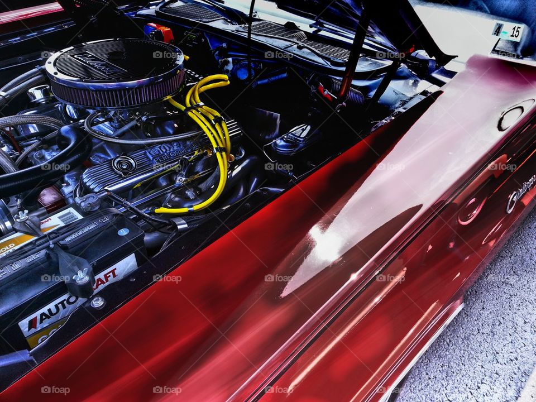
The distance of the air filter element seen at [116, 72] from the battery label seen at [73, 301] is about 21.6 inches.
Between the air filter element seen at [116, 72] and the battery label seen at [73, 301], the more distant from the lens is the air filter element.
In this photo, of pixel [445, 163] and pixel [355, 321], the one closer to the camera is pixel [355, 321].
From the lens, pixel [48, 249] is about 38.8 inches away.
